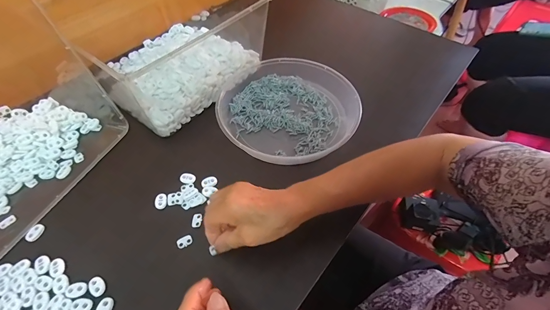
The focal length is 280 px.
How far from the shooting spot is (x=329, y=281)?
525 mm

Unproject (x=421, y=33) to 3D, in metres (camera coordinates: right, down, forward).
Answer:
(0.349, -0.290, 0.667)

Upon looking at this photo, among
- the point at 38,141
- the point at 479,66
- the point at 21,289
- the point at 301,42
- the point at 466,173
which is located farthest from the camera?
the point at 479,66

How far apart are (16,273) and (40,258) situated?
0.026 metres

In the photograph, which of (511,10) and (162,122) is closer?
(162,122)

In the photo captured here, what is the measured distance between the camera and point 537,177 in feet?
0.748

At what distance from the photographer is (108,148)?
0.452 metres

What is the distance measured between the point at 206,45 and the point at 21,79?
34.3 centimetres

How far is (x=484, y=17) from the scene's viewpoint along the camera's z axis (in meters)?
1.890

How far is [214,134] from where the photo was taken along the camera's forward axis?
472mm

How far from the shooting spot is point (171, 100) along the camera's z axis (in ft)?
1.514

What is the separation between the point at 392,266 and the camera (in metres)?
0.492

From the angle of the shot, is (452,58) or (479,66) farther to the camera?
(479,66)

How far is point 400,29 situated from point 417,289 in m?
0.593

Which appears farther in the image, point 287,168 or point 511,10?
point 511,10

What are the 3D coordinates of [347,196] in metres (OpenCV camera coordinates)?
(0.081, 0.047, 0.315)

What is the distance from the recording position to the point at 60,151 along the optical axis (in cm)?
43.8

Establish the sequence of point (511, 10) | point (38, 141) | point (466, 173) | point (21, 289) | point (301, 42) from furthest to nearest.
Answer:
1. point (511, 10)
2. point (301, 42)
3. point (38, 141)
4. point (21, 289)
5. point (466, 173)

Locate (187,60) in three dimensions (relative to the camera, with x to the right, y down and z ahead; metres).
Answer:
(-0.160, -0.171, 0.508)

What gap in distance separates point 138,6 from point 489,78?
1.270 metres

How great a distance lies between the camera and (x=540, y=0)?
1.373m

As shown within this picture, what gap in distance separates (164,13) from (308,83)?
399 millimetres

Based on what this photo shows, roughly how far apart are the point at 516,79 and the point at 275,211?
3.156ft
